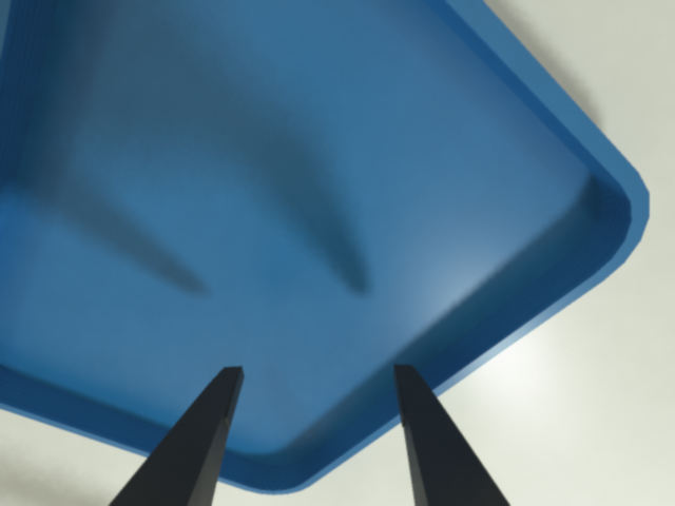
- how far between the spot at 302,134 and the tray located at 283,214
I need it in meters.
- roughly 0.031 m
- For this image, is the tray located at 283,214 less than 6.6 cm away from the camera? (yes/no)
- No
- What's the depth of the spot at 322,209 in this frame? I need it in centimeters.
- The depth is 12.6 cm.
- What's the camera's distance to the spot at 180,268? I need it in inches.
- 5.5 in or so.
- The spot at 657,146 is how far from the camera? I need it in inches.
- 4.6 in.
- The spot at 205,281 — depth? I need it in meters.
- 0.144 m.
